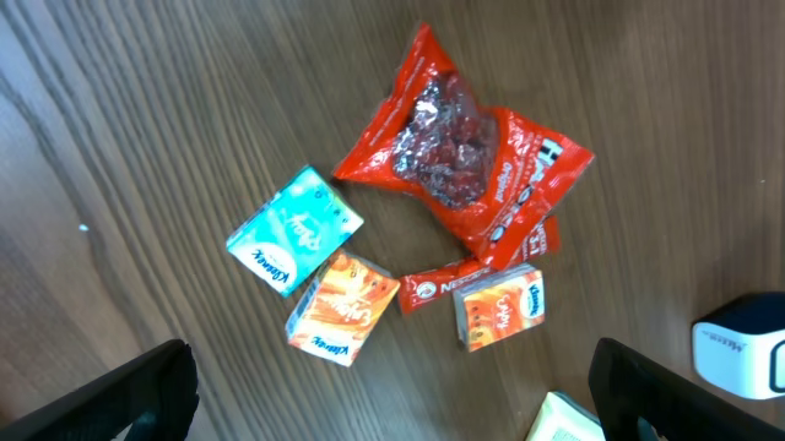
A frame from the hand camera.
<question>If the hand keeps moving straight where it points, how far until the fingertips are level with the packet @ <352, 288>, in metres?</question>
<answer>About 0.156m, forward only.</answer>
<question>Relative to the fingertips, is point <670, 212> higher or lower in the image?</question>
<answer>In the image, point <670, 212> appears higher than the fingertips.</answer>
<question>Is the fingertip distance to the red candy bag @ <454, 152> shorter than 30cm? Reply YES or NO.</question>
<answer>YES</answer>
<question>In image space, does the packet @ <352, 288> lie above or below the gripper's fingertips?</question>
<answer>In the image, the packet @ <352, 288> is above the gripper's fingertips.</answer>
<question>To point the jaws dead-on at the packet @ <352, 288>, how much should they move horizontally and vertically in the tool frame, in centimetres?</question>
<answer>Go 2.8cm left and 9.1cm down.</answer>
